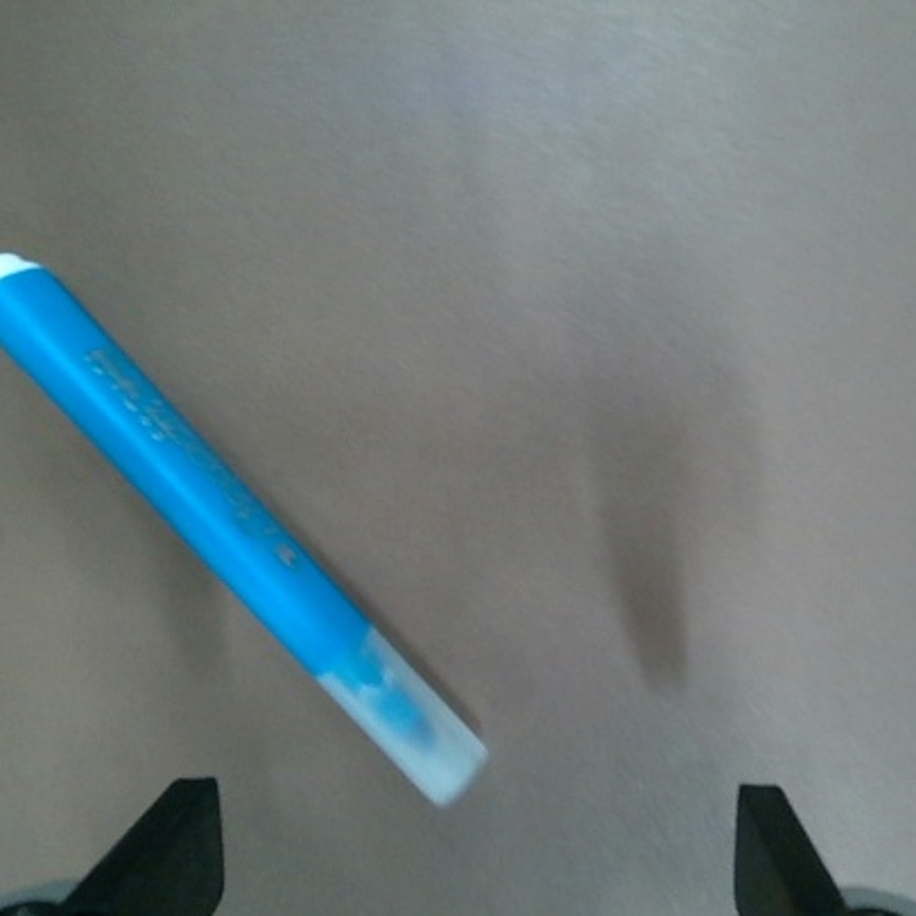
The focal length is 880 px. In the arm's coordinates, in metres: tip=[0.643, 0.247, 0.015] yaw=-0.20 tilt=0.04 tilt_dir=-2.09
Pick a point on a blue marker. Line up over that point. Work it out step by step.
Blue marker: at (202, 507)
Going straight down, the gripper lands at: (493, 768)
Offset right in the picture ≈ -0.050 m
Offset up in the picture ≈ 0.057 m
Picture right, in the arm's axes = (cos(yaw), sin(yaw)) = (cos(-0.20), sin(-0.20)) = (0.980, -0.199)
Picture up, in the arm's axes = (-sin(yaw), cos(yaw)) = (0.199, 0.980)
Move = offset right × picture right + offset up × picture up = -0.050 × (0.980, -0.199) + 0.057 × (0.199, 0.980) = (-0.038, 0.066) m
Target = tip + move = (0.643, 0.247) + (-0.038, 0.066) = (0.605, 0.313) m
Length of the move = √((-0.038)² + 0.066²) = 0.076 m
Lined up before moving (within 0.02 m)? 0.076 ≥ 0.02, so no
